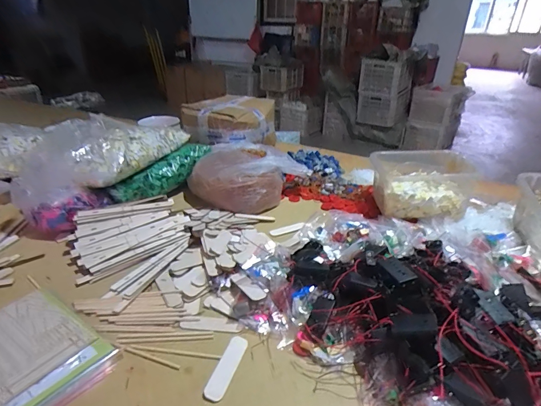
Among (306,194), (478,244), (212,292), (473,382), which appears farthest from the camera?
(306,194)

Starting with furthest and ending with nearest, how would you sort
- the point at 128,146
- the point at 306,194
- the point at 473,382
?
1. the point at 306,194
2. the point at 128,146
3. the point at 473,382

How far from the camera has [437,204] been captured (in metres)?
0.810

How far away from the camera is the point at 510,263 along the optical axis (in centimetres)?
69.7

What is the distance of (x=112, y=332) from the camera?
547 mm

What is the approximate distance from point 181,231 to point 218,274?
0.178 metres

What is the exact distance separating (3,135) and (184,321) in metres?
0.795

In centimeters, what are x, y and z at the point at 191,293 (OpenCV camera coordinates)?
(-14.3, 16.4, 61.8)

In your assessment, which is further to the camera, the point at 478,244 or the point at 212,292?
the point at 478,244

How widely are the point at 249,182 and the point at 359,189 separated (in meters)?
0.340

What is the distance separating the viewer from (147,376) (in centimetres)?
48.4

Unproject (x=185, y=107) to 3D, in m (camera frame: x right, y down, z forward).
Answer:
(-0.285, -0.321, 1.148)

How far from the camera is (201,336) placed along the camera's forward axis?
54.6cm

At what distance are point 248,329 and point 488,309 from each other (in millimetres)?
358

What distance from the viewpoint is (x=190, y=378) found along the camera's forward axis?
0.481m

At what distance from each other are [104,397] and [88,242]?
13.31 inches

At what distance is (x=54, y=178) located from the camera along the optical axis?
0.757 m

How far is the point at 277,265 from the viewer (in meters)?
0.619

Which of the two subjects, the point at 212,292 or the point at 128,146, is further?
the point at 128,146

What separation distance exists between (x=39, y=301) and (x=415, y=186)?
81.6cm

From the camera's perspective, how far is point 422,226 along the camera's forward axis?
80.8 cm

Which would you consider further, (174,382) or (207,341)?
(207,341)

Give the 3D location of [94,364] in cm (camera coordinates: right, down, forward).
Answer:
(-25.1, 23.0, 48.7)
